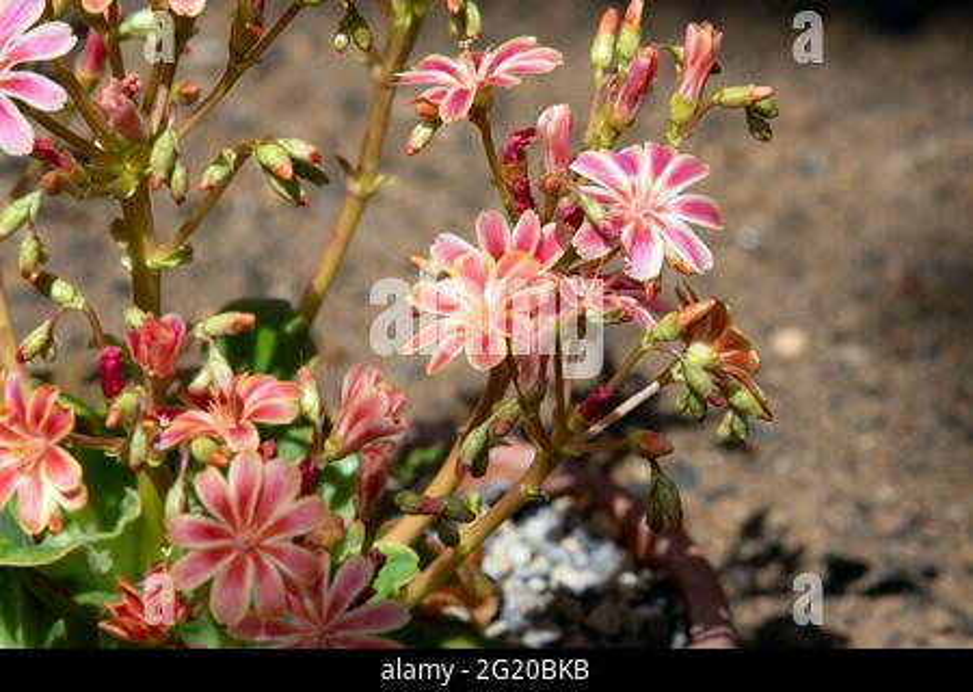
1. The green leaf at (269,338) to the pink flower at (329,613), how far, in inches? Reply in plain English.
About 4.0 in.
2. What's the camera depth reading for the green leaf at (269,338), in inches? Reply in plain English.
About 22.3 in from the camera.
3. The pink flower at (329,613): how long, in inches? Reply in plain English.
Maybe 1.3 in.
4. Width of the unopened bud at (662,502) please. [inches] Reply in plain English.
Something like 0.3 in.
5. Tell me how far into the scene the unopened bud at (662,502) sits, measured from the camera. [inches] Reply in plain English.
Depth: 18.9 in.
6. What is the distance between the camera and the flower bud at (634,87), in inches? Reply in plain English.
It's 18.9 in away.
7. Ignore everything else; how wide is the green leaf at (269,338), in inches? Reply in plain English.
Approximately 0.9 in.
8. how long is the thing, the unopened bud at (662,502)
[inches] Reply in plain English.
My estimate is 0.5 in.
